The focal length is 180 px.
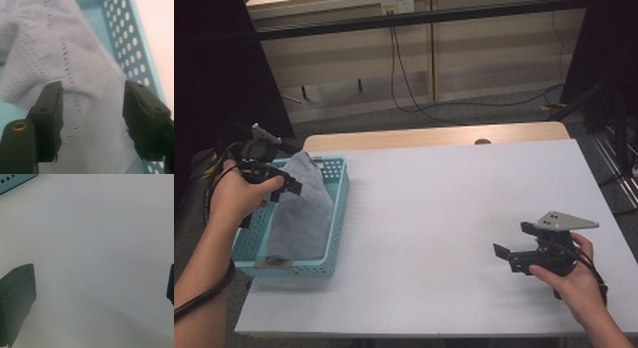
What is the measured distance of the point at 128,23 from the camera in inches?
7.90

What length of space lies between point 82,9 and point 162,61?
142mm

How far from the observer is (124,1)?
19.9 cm

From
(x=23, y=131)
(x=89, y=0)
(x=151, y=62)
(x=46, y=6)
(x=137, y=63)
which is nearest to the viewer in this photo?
(x=23, y=131)

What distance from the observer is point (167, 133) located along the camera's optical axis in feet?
0.234

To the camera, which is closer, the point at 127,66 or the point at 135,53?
the point at 135,53

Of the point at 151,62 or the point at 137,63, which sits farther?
the point at 137,63

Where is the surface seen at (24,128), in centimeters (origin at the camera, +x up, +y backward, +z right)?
(-1.6, -6.8, -2.4)

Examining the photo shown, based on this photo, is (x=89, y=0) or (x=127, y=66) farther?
(x=89, y=0)

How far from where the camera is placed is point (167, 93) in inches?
10.68

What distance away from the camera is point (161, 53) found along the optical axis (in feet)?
0.909

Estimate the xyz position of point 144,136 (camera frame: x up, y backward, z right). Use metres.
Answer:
(-0.021, -0.078, 0.024)

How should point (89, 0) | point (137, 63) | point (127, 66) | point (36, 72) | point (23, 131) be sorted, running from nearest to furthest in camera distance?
point (23, 131)
point (36, 72)
point (137, 63)
point (127, 66)
point (89, 0)

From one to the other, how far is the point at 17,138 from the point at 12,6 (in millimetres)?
123

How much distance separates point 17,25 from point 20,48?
19 millimetres

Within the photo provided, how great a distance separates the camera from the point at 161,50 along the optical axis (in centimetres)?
27.8

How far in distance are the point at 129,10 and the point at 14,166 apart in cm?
18.8

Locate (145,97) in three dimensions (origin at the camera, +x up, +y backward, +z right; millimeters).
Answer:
(-5, -83, 26)

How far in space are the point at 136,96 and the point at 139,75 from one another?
122mm

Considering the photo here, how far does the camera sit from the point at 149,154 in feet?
0.253

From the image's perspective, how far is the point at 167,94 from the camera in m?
0.271

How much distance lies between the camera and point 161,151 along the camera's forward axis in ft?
0.252
